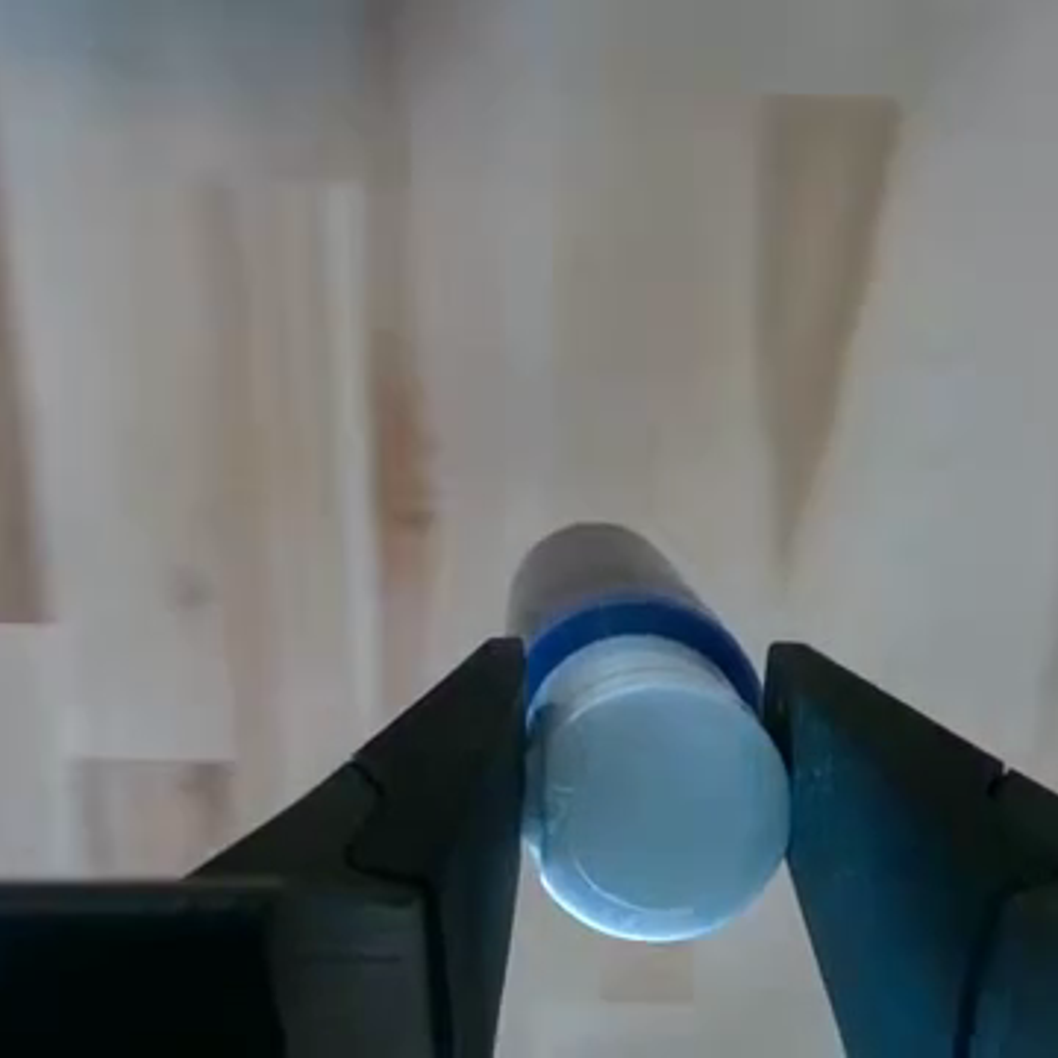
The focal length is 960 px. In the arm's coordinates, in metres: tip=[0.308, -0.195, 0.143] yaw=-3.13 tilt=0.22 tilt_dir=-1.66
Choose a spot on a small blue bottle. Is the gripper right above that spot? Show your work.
Small blue bottle: at (624, 636)
Spot straight below the gripper: (646, 702)
Gap right in the image ~ -0.002 m
Gap up in the image ~ 0.008 m
Image right, in the arm's axes = (cos(yaw), sin(yaw)) = (cos(-3.13), sin(-3.13)) = (-1.000, -0.012)
Image up, in the arm's axes = (-sin(yaw), cos(yaw)) = (0.012, -1.000)
Move = gap right * image right + gap up * image up = -0.002 * (-1.000, -0.012) + 0.008 * (0.012, -1.000) = (0.002, -0.008) m
New position = tip + move = (0.308, -0.195) + (0.002, -0.008) = (0.310, -0.203) m
Distance to move = sqrt(0.002**2 + (-0.008)**2) = 0.008 m
Lined up (within 0.02 m)? 0.008 < 0.02, so yes
